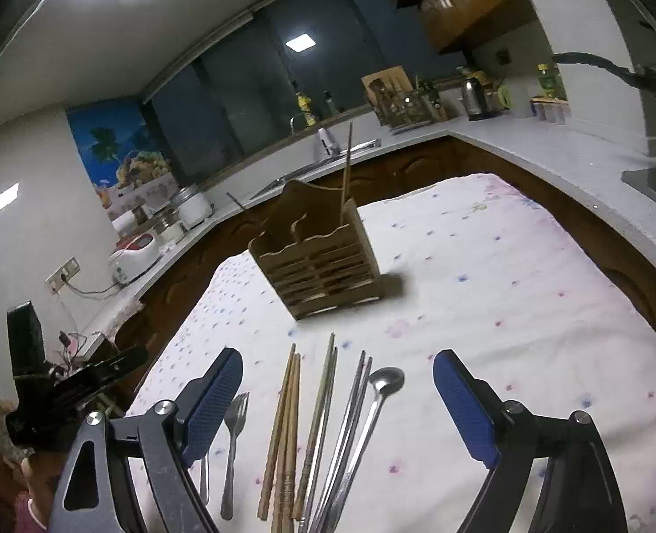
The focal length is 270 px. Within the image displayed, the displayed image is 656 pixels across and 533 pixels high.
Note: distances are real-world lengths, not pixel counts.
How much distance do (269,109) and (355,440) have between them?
2.220 m

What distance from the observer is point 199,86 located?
1808 millimetres

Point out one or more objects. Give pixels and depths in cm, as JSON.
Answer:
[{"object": "chopstick", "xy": [345, 176], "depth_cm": 35.9}, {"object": "wooden utensil caddy", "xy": [319, 264], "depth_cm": 36.8}, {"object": "spoon", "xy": [377, 398], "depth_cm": 24.6}]

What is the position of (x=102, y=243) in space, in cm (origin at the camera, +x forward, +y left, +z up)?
(131.6, 145.7, 16.2)

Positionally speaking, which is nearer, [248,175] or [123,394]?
[123,394]

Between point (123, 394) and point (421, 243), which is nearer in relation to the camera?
point (421, 243)

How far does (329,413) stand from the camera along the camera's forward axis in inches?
9.92

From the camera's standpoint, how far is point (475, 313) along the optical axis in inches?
10.85

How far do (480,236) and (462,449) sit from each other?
32.7 centimetres

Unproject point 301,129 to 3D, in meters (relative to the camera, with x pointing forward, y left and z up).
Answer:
(1.818, 0.196, 1.004)

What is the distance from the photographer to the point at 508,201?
1.416 ft

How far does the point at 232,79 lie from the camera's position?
1.770 m

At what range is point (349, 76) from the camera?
163.9 cm

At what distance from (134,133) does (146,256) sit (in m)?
1.433

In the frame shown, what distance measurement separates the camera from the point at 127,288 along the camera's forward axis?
1253 millimetres

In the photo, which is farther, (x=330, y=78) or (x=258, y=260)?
(x=330, y=78)

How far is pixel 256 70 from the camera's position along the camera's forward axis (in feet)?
5.622

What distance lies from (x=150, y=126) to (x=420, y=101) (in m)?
2.337
